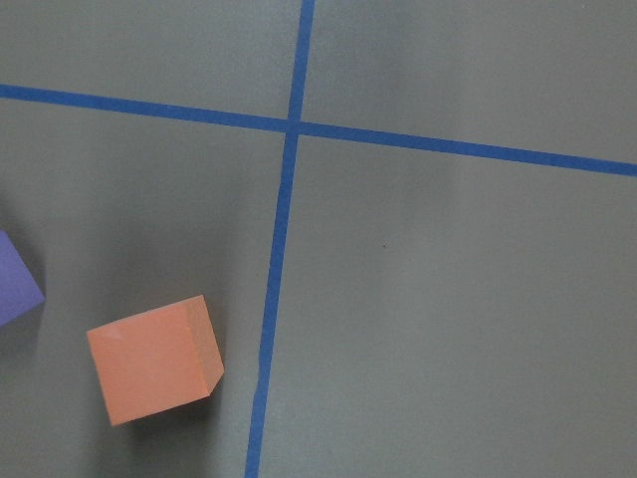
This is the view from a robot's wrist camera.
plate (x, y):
no plate visible
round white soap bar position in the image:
round white soap bar not found
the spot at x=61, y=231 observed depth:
34cm
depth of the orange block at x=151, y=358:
28cm
